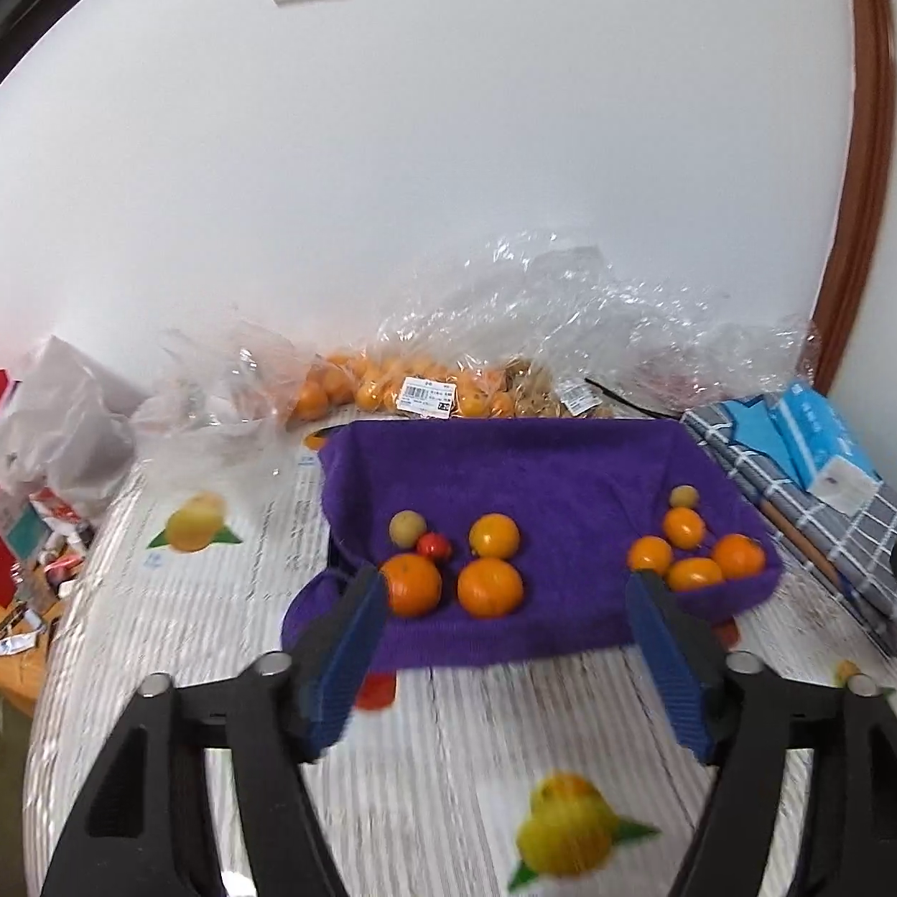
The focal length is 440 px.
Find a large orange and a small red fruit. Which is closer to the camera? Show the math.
Large orange: pixel (489, 587), depth: about 26.1 cm
Small red fruit: pixel (434, 545), depth: about 29.1 cm
Compare the depths: 26.1 < 29.1
Answer: large orange
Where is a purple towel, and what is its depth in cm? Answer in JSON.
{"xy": [581, 486], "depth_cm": 38.8}
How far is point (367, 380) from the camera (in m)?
0.45
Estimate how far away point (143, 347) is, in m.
0.42
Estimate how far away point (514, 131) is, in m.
0.39
